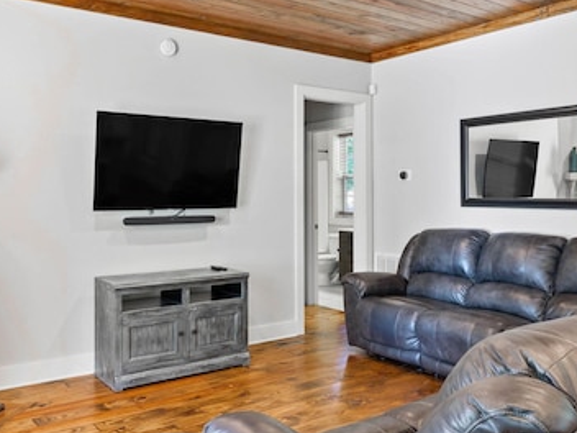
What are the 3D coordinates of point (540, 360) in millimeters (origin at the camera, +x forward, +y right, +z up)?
(1136, 463, -265)

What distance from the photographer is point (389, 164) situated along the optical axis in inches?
221

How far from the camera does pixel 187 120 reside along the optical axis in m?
4.18

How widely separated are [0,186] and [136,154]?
938 millimetres

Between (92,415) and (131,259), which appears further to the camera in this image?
(131,259)

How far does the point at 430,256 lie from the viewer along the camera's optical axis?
4746 millimetres

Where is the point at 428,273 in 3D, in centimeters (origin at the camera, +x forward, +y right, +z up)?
(473, 110, -44)

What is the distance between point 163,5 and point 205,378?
8.89ft

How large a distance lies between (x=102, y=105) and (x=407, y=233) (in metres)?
3.00

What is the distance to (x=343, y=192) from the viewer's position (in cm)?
692

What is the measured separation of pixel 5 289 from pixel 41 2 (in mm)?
1925

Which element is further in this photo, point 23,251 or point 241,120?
point 241,120

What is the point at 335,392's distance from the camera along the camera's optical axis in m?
3.77

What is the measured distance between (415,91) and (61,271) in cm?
349

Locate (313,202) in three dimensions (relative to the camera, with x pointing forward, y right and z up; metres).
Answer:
(6.27, 0.26, 0.16)

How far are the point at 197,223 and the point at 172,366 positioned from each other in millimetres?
1128

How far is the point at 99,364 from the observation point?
3.89m

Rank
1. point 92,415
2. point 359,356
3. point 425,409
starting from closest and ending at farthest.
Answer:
point 425,409
point 92,415
point 359,356

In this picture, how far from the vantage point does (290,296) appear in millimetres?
5090

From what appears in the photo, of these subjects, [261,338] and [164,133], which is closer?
[164,133]

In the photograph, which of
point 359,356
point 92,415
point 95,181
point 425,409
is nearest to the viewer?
point 425,409

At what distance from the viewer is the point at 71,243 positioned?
383 centimetres

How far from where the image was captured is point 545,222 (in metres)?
4.55
